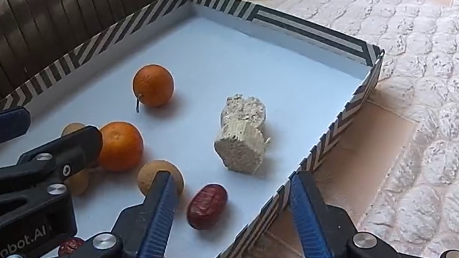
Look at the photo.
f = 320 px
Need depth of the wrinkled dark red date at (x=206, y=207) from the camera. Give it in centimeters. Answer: 16.4cm
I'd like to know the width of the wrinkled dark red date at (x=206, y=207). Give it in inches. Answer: 0.7in
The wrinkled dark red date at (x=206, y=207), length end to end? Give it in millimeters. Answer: 28mm
